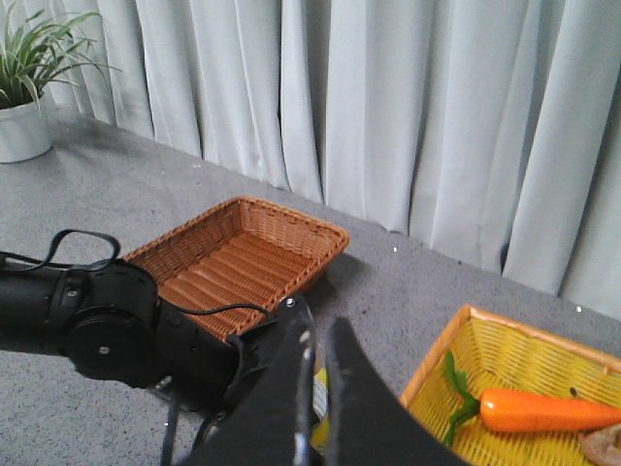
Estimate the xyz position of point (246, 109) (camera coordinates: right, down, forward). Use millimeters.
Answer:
(-130, -219, 916)

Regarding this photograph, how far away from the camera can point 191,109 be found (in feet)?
3.44

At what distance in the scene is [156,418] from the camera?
51.6cm

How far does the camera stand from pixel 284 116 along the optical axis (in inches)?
33.01

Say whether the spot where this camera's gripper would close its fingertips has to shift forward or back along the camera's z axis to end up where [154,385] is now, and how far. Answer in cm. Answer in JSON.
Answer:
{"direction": "forward", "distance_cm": 20.8}

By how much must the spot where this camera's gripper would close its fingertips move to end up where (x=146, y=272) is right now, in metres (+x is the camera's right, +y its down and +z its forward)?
(-0.122, 0.004, 0.228)

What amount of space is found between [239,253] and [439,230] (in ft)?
1.03

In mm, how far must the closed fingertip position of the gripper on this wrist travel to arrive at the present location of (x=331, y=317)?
529

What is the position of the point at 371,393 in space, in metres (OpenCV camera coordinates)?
(0.009, 0.028, 0.079)

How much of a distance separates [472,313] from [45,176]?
92.6 centimetres

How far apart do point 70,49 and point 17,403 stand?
0.85m

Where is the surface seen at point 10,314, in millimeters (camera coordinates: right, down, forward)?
(-177, 53, 279)

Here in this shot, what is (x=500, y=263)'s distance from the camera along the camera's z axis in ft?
2.29

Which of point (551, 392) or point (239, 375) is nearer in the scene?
point (239, 375)

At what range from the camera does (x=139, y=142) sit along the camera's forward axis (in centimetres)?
118.5

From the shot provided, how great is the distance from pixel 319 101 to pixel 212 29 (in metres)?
0.26

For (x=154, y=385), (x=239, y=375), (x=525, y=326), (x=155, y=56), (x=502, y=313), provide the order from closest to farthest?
(x=154, y=385), (x=239, y=375), (x=525, y=326), (x=502, y=313), (x=155, y=56)

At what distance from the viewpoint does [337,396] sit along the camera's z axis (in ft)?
0.26

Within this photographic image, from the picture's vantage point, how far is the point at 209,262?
73.2 centimetres

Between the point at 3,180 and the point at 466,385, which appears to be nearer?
the point at 466,385

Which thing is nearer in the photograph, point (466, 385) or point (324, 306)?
point (466, 385)

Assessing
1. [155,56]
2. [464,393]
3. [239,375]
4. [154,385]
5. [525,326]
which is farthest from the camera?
[155,56]

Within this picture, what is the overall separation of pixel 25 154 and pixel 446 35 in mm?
964

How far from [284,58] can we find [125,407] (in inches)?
22.09

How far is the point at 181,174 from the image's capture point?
102.3 centimetres

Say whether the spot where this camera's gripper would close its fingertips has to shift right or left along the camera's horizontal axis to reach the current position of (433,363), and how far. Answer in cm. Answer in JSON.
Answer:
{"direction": "right", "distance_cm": 12.0}

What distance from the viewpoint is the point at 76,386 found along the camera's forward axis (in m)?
0.55
